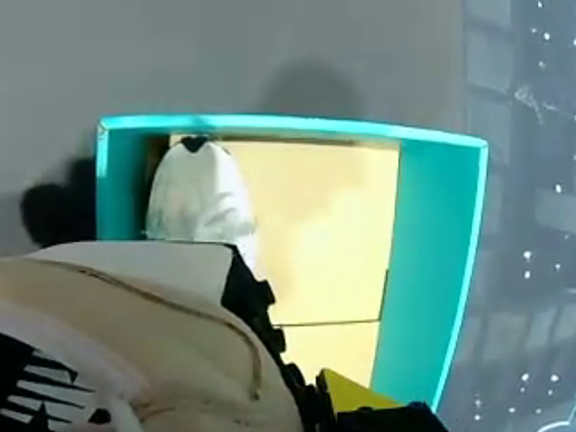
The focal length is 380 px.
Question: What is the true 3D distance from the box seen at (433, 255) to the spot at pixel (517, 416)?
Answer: 52.1 cm

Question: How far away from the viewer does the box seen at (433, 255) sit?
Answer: 34.9 cm

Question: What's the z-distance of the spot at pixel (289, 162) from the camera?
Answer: 39.1 cm

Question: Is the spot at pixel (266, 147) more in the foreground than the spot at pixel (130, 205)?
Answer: no

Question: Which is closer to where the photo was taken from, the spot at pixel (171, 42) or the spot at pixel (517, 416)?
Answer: the spot at pixel (171, 42)

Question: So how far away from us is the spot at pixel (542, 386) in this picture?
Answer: 56.9 cm

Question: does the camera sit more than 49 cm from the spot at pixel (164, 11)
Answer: no

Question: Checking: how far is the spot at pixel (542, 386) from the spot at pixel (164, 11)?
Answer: 86.3 cm

